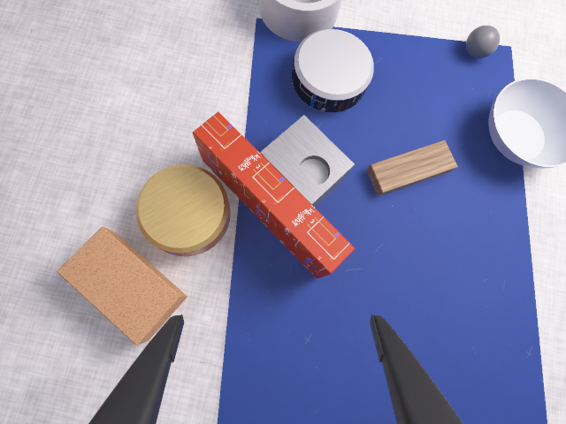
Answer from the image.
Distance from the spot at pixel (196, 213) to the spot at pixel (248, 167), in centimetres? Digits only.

7

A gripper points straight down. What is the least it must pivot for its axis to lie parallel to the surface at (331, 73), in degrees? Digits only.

90

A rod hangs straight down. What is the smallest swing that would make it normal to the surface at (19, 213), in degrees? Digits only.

0

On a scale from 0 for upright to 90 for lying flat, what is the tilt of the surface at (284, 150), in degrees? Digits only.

90

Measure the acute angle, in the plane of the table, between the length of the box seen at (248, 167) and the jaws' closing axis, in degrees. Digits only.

46

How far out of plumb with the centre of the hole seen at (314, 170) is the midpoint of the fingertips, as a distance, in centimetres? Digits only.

13

